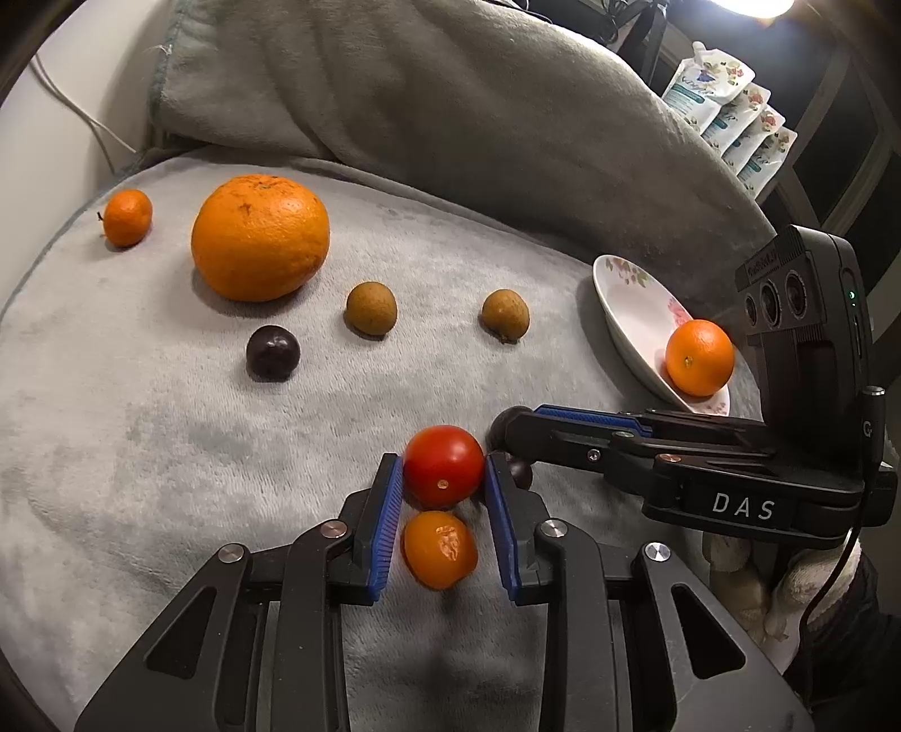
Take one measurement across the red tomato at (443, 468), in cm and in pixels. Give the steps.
True size ≈ 3.0 cm
Edges: (443, 425), (443, 507)
Apparent size = 507 − 425 = 82 px
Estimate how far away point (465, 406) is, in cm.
16.3
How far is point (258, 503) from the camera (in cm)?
10.2
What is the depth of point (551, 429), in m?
0.130
